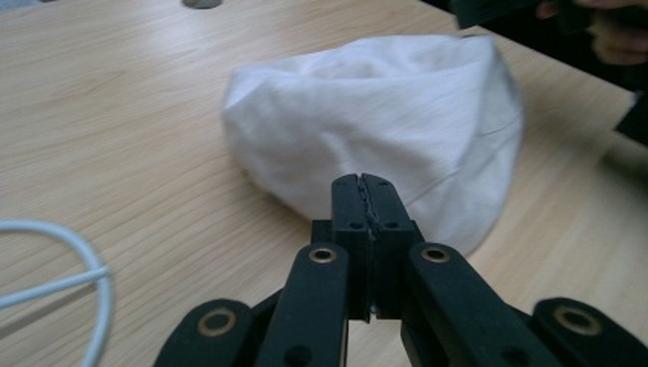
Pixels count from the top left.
Question: Estimate how far from the lens the spot at (573, 282) is. A rough figure will do. Use a full sentence.
Answer: Relative to the camera, the spot at (573, 282) sits at a depth of 8 inches.

Question: Are the camera and the spot at (156, 103) less than 16 inches apart?
Answer: yes

Question: Looking at this photo, what's the depth of the spot at (126, 129)? A rough figure will do. Tell me briefly.
Answer: The spot at (126, 129) sits 10 inches from the camera.

Question: As seen in the photo, which lies farther from the camera: the spot at (395, 116) or the spot at (167, 116)? Use a full sentence.
Answer: Between the spot at (395, 116) and the spot at (167, 116), the more distant from the lens is the spot at (167, 116).

Question: Depth estimate for the spot at (602, 259), please. A rough figure will do. Use a full sentence.
Answer: The spot at (602, 259) has a depth from the camera of 8 inches.

Question: Depth to the spot at (34, 230), please. A rough figure will do. Use a full sentence.
Answer: The range from the camera to the spot at (34, 230) is 7 inches.

Question: Quick check: how far is the spot at (573, 282) from the spot at (156, 103)? A rough figure will do. Use a full sentence.
Answer: The 3D distance between the spot at (573, 282) and the spot at (156, 103) comes to 13 inches.

Question: I need the actual distance from the spot at (602, 259) to the spot at (395, 116), not the on-screen one. A rough figure will do. Use a full sentence.
Answer: The vector from the spot at (602, 259) to the spot at (395, 116) has a length of 6 inches.

